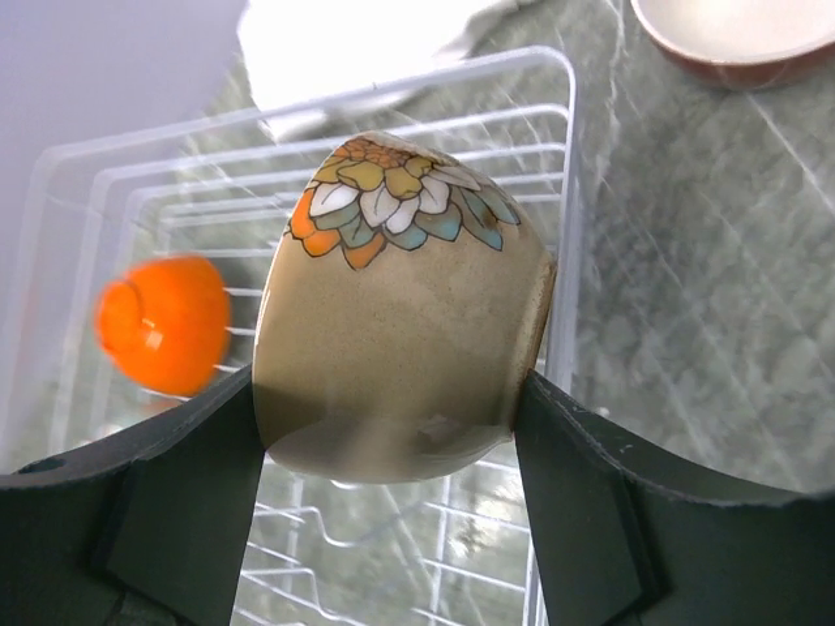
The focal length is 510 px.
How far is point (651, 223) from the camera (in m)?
0.277
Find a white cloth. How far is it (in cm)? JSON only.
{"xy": [311, 48], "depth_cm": 37.0}
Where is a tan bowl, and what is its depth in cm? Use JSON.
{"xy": [410, 283], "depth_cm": 11.8}
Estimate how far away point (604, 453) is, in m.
0.085
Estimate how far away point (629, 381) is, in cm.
27.2
